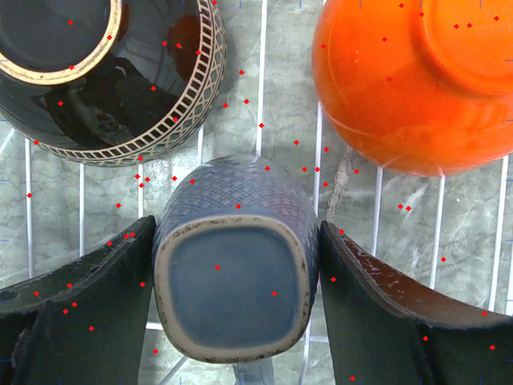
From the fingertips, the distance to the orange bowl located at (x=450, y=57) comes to 9.4 centimeters.
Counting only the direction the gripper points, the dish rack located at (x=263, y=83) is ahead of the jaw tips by 9.5 centimeters.
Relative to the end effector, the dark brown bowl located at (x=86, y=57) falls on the left.
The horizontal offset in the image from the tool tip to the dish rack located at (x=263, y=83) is 0.9 centimeters right.
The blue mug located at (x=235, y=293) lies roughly 4.0 centimeters from the fingertips.
